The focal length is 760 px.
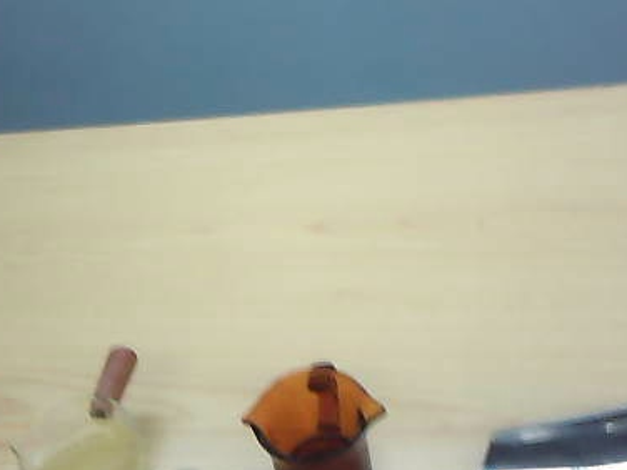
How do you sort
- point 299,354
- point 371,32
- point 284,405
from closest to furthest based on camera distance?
1. point 284,405
2. point 299,354
3. point 371,32

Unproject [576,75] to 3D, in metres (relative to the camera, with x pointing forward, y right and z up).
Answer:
(1.794, 0.612, 0.373)

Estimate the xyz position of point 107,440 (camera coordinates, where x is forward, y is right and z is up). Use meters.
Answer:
(0.414, -0.112, -0.112)

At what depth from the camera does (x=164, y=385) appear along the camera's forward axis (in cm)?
49.3

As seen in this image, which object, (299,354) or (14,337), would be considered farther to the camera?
(14,337)

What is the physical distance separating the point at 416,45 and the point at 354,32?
147 millimetres

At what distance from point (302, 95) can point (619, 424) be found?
158.9 centimetres

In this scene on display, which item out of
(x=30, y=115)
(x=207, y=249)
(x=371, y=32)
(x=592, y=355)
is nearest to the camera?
(x=592, y=355)

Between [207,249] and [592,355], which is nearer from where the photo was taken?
[592,355]

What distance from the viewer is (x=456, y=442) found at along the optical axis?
0.428 metres

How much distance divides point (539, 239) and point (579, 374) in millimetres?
126

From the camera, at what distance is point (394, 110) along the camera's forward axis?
73.0cm

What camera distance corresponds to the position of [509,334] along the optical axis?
0.484 metres

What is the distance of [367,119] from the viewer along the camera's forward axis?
72.4cm

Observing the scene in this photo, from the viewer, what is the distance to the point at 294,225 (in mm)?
609

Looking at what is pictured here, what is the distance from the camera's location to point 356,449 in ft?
1.212

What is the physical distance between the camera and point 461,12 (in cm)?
171.2

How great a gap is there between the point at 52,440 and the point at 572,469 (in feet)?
0.893

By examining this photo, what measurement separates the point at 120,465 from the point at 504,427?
0.688ft

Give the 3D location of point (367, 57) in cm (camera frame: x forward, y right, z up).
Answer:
(180.6, 12.9, 42.5)

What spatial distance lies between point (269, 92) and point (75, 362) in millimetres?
1456

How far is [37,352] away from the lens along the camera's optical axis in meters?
0.537

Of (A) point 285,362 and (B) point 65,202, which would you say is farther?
(B) point 65,202
